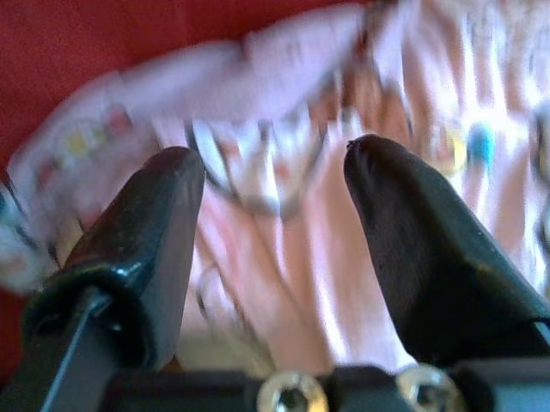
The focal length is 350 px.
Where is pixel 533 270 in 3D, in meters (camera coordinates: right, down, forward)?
(0.237, 0.061, 0.306)

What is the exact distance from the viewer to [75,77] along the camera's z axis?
14.33 inches

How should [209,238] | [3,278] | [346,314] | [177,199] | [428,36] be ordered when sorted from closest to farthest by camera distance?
1. [177,199]
2. [346,314]
3. [209,238]
4. [3,278]
5. [428,36]

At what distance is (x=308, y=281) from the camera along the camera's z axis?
0.297m

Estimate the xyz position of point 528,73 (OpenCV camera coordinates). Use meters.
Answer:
(0.369, -0.187, 0.485)

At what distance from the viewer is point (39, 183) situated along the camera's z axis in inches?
14.74

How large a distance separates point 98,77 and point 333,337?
14.67 inches

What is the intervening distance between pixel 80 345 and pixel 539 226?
36.8 cm

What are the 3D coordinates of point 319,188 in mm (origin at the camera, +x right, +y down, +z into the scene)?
(45, -15, 330)

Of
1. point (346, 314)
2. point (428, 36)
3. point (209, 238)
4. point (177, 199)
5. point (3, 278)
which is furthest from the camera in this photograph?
point (428, 36)

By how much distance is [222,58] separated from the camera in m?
0.454

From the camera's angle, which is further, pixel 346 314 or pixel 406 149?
pixel 346 314

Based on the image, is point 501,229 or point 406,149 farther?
point 501,229

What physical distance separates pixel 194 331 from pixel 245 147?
191 millimetres

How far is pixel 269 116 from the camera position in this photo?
39.5 centimetres

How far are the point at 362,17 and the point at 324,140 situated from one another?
0.311 meters

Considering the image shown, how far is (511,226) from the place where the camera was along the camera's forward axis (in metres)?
0.306

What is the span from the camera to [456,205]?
2.46 inches

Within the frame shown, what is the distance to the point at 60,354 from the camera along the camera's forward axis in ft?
0.172

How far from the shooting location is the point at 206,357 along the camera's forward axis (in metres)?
0.339

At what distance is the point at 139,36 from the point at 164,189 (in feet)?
1.238

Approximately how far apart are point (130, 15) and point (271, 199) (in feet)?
0.766

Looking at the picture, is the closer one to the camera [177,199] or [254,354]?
[177,199]
